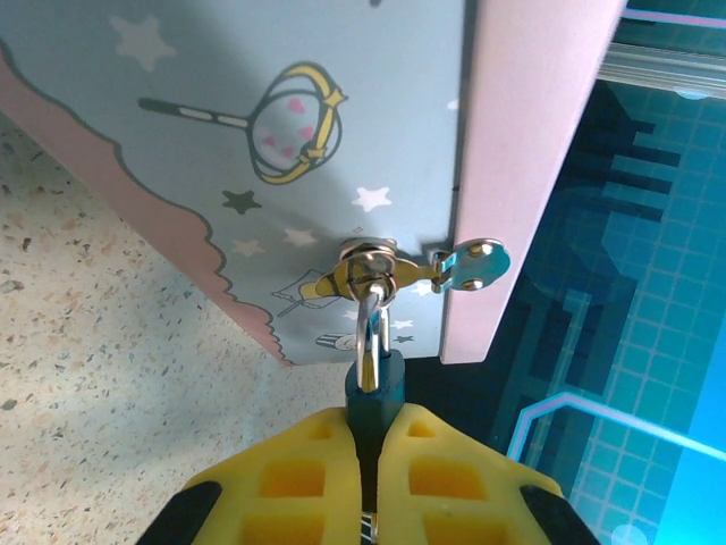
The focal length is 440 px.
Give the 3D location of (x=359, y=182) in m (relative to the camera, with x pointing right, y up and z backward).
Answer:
(-0.001, 0.015, -0.073)

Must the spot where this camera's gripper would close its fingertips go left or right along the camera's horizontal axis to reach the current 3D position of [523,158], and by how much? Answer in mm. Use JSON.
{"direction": "right", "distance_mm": 23}

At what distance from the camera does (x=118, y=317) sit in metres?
0.153

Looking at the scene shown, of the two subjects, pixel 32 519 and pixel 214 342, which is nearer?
pixel 32 519

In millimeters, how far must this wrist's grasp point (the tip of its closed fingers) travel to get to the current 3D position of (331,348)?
47

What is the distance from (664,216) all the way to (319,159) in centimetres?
72.0

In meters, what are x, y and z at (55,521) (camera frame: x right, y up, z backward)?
(-0.109, -0.088, -0.155)

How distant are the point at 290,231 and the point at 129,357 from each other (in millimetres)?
115

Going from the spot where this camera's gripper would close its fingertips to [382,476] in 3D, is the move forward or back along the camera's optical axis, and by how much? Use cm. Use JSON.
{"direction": "back", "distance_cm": 2.9}

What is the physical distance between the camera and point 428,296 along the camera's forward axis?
0.106 meters

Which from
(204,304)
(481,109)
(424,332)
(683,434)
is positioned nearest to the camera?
(481,109)

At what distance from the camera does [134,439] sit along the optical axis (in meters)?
0.180

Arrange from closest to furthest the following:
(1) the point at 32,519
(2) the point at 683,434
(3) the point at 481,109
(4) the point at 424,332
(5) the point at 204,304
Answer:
1. (3) the point at 481,109
2. (4) the point at 424,332
3. (1) the point at 32,519
4. (5) the point at 204,304
5. (2) the point at 683,434

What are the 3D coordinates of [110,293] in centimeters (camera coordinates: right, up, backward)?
(-8.5, -0.7, -14.7)

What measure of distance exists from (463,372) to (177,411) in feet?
1.773

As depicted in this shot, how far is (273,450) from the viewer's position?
72 mm

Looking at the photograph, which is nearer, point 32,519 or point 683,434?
point 32,519

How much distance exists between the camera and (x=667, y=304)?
2.023 ft

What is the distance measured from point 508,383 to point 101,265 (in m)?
0.623

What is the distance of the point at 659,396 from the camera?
60.4 centimetres

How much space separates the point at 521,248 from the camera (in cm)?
8.6

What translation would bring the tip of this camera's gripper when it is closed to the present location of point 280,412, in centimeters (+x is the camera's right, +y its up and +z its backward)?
(-6.1, -6.8, -22.7)

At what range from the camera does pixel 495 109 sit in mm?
60

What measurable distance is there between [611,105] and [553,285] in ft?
0.960

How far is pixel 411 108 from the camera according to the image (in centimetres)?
6.1

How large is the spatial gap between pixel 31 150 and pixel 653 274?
72.0 cm

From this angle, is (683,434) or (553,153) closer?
(553,153)
